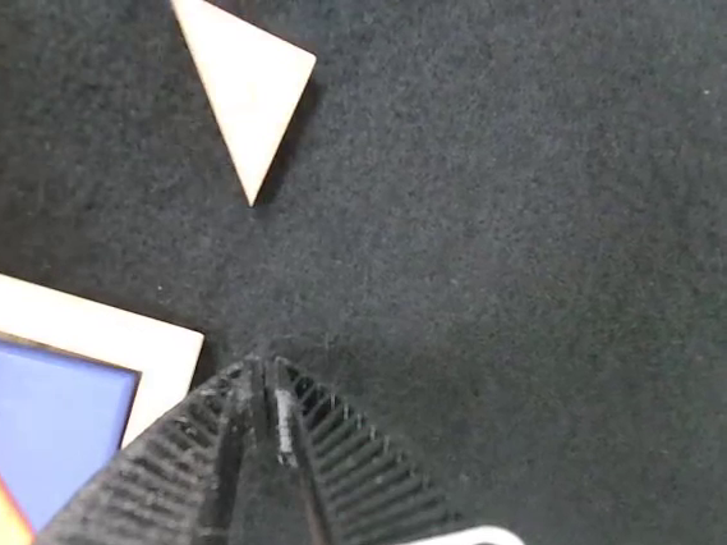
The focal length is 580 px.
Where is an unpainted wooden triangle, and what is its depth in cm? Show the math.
Location: (244, 83)
Endpoints: (210, 103), (315, 62)
Size in the image = sqrt((315 - 210)**2 + (103 - 62)**2) = 113 px
Real size ~ 2.6 cm
Depth = focal length * real size / size in the image = 580 * 2.6 / 113 = 13.3 cm
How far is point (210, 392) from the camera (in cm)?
11.1
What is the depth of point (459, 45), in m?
0.14
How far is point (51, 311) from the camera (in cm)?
12.7
